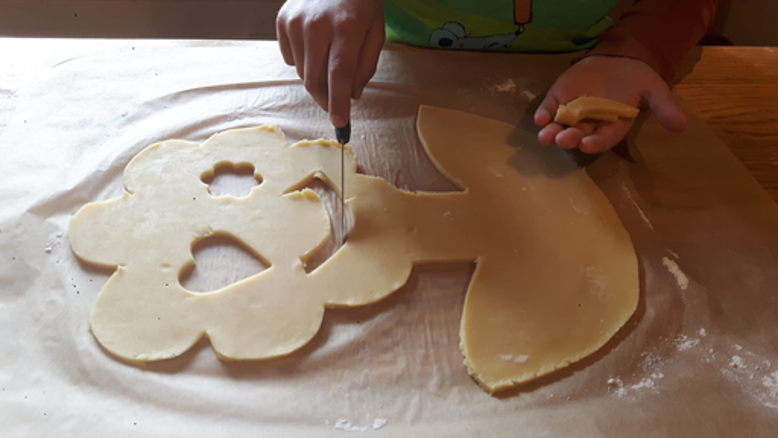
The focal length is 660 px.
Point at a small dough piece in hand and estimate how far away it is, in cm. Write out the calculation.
Location: (593, 110)
Endpoints: (556, 113), (637, 108)
Size in the image = √((637 - 556)² + (113 - 108)²) = 81 px
Physical size ≈ 6.9 cm
Depth = focal length × physical size / size in the image = 660 × 6.9 / 81 = 56.2 cm
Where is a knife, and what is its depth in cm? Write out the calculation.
Location: (344, 142)
Endpoints: (342, 244), (348, 122)
Size in the image = √((348 - 342)² + (244 - 122)²) = 122 px
Physical size ≈ 9.3 cm
Depth = focal length × physical size / size in the image = 660 × 9.3 / 122 = 50.3 cm
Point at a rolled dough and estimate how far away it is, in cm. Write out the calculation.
Location: (394, 230)
Endpoints: (70, 239), (631, 248)
Size in the image = √((631 - 70)² + (248 - 239)²) = 561 px
Physical size ≈ 43.6 cm
Depth = focal length × physical size / size in the image = 660 × 43.6 / 561 = 51.3 cm
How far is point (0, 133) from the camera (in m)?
0.58
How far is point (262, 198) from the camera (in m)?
0.54
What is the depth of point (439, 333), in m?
0.48
